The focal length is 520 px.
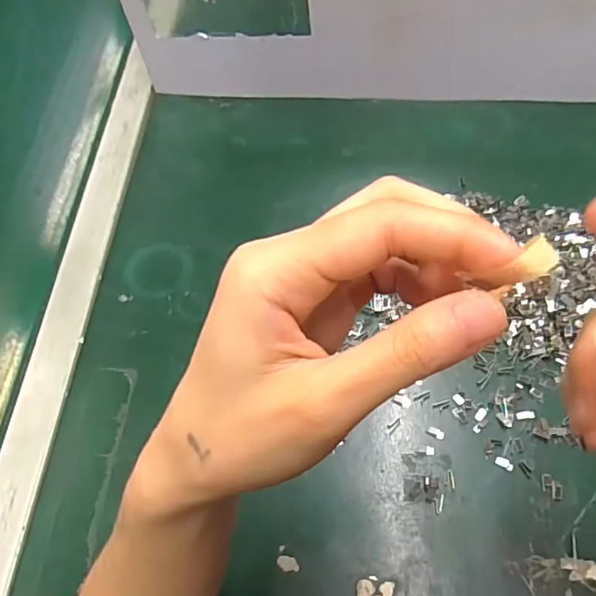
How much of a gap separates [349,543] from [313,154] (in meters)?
0.39

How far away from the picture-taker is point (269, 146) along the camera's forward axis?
58.0 centimetres

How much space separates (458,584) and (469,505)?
0.184ft

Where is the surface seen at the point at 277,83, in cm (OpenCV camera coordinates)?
(-1.6, -22.1, 59.5)

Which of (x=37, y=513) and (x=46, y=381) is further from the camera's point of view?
(x=46, y=381)

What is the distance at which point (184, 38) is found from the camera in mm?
582

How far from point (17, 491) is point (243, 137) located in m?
0.40

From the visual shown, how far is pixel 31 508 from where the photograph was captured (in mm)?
395

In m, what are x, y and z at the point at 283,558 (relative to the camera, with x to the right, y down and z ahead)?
(-0.009, 0.190, 0.355)

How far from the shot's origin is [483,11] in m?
0.52

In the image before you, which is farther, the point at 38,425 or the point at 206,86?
the point at 206,86

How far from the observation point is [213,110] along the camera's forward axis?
616 millimetres

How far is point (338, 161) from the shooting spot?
0.57 meters

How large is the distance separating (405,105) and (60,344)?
0.41 meters

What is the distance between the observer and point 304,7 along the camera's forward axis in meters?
0.54

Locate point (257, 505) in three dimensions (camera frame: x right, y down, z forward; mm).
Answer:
(-28, 155, 372)

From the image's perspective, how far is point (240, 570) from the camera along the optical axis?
35.1 cm

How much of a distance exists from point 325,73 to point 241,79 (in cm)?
9.2

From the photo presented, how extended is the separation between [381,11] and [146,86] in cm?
27.5

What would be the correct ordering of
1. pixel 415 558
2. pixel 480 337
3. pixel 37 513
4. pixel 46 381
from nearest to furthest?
1. pixel 480 337
2. pixel 415 558
3. pixel 37 513
4. pixel 46 381

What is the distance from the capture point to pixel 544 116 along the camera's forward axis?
1.834 ft

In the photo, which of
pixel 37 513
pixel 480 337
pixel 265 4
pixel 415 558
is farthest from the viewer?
pixel 265 4
